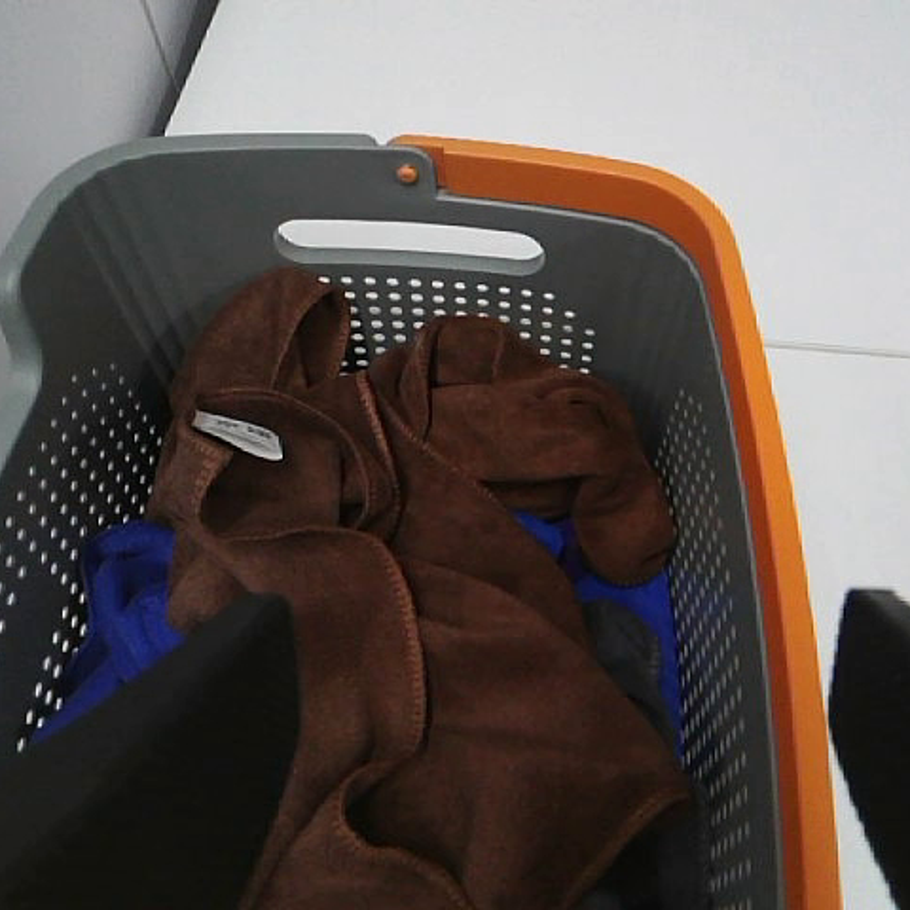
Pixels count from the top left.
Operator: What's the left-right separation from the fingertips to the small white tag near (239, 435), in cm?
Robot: Maybe 12.0 centimetres to the left.
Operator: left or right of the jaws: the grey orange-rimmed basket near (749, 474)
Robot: The grey orange-rimmed basket near (749, 474)? right.
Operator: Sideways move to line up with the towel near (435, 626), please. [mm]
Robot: 46 millimetres to the left or so.
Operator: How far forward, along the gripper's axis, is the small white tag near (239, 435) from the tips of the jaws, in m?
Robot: That'd be 0.233 metres.
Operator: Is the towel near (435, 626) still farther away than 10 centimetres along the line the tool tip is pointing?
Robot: Yes.
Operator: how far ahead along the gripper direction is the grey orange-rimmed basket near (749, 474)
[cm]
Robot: Around 18.1 centimetres to go.
